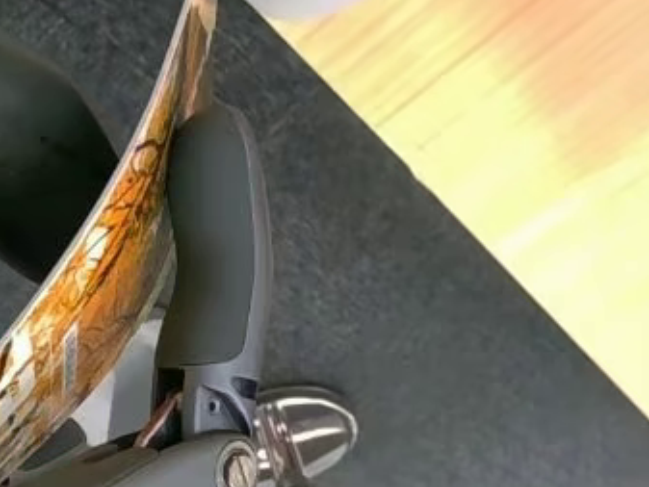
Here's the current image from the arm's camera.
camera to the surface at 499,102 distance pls Relative to the camera, the surface at 499,102 sits at a depth of 25.0 cm.
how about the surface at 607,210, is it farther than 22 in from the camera no
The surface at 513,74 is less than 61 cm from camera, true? yes
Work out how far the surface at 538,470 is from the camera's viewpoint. The range from the camera to the surface at 538,470 is 217.2 cm.
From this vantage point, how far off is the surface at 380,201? From where the picture was taken, the surface at 380,201 is about 135.9 cm away.
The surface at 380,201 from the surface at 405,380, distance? The distance of the surface at 380,201 from the surface at 405,380 is about 50.8 cm.
